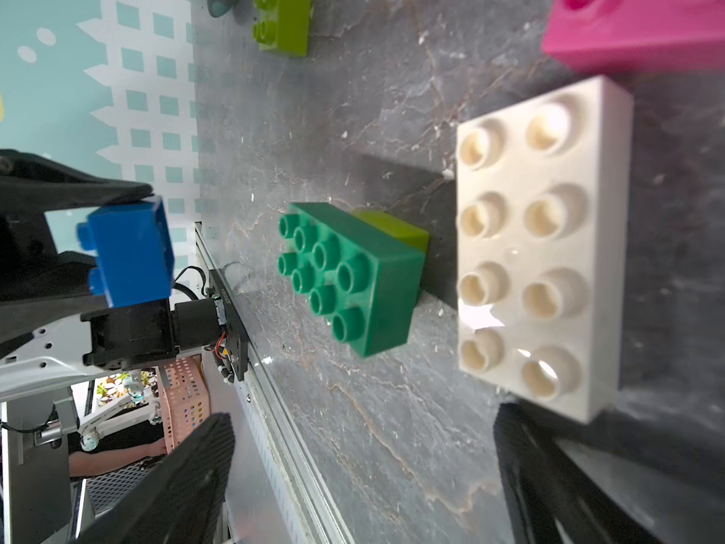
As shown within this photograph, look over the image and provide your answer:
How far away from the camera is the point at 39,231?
0.145 meters

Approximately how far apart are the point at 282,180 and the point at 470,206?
185mm

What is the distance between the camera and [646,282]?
0.068 m

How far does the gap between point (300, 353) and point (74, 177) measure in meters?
0.166

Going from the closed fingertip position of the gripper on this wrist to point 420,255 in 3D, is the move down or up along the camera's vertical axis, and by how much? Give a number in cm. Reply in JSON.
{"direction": "up", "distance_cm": 5.3}

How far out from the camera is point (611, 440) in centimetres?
7.6

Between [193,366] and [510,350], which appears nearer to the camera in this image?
[510,350]

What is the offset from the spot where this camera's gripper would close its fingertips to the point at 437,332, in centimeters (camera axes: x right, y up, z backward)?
(3.0, 2.6, -2.2)

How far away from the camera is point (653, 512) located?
0.235 ft

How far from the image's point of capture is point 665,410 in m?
0.068

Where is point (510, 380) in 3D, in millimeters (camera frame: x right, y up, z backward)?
(35, -24, -74)

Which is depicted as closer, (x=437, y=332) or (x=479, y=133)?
(x=479, y=133)

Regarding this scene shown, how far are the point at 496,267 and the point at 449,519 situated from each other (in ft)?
0.345

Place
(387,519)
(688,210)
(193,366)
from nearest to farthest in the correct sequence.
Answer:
(688,210) < (387,519) < (193,366)

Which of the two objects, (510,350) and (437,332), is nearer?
(510,350)

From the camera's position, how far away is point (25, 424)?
688 mm

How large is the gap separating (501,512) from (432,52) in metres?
0.149

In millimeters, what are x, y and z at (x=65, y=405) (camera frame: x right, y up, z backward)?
(-712, -296, -723)

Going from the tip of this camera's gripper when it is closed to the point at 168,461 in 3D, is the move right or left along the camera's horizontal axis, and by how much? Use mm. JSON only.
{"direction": "left", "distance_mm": 47}

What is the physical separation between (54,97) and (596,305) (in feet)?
2.406

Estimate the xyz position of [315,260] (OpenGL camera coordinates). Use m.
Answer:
(-0.017, 0.004, -0.108)

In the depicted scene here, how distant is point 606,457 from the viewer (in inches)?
3.06

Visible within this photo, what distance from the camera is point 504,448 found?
3.69 inches

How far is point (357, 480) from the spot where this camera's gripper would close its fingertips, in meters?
0.112

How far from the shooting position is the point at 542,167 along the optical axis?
67mm

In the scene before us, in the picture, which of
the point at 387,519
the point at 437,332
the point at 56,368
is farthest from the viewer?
the point at 56,368

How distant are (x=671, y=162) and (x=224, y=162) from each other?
1.371ft
